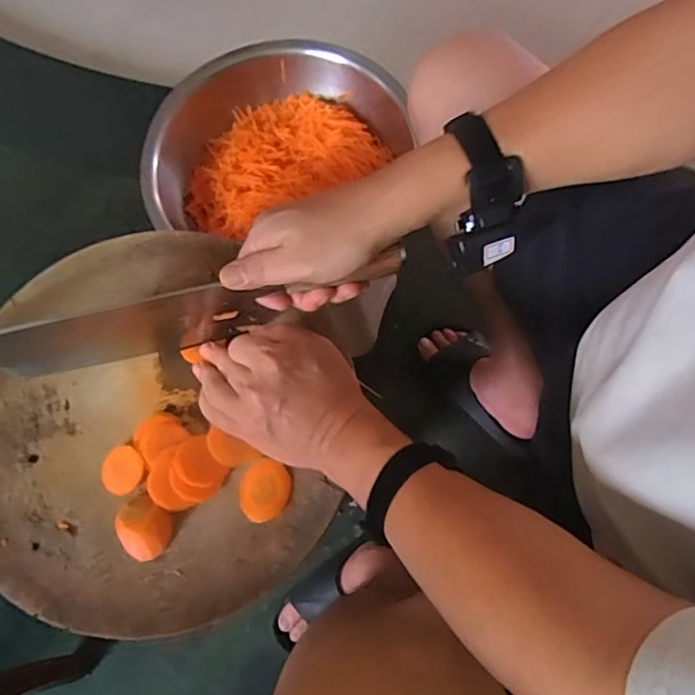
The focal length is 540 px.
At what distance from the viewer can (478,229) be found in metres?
0.392

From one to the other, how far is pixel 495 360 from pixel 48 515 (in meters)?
0.548

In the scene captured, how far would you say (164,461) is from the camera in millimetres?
435

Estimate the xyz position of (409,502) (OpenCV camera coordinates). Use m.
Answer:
(0.039, 0.096, 0.330)

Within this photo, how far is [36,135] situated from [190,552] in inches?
37.86

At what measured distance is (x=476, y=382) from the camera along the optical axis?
0.796m

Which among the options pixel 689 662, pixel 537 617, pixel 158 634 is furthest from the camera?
pixel 158 634

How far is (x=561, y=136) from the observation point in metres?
0.347

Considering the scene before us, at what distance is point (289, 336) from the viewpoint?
0.433m

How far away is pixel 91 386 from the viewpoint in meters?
0.481

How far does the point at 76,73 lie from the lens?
110.7 centimetres

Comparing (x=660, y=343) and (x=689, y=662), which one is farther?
(x=660, y=343)

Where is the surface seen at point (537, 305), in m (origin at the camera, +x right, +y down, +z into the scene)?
(0.196, -0.042, 0.554)

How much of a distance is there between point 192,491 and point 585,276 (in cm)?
40.4

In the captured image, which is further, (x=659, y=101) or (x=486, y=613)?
(x=659, y=101)

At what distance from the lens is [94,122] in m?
1.091

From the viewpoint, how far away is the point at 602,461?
0.306m

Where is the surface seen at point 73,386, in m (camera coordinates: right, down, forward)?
(-0.235, 0.036, 0.480)

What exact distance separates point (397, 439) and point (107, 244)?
336 mm

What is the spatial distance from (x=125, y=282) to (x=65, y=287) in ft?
0.179

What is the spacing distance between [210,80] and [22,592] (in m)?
0.637

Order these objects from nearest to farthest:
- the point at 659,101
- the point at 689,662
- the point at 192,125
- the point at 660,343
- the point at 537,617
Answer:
the point at 689,662 → the point at 537,617 → the point at 660,343 → the point at 659,101 → the point at 192,125

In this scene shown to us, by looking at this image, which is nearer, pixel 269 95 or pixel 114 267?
pixel 114 267
